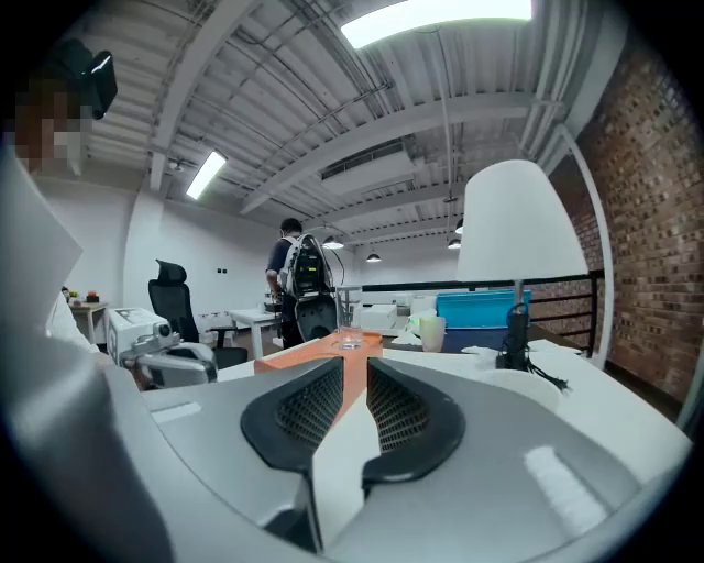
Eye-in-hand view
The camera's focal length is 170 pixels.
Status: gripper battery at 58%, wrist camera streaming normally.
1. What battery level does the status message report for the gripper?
58%
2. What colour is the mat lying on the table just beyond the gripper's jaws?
Orange
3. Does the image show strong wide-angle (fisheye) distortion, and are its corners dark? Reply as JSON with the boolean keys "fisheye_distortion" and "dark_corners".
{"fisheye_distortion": true, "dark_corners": true}
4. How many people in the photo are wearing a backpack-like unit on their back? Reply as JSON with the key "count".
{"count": 1}
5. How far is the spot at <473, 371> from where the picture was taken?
0.29 meters
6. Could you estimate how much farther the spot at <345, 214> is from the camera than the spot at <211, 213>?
1.31 meters
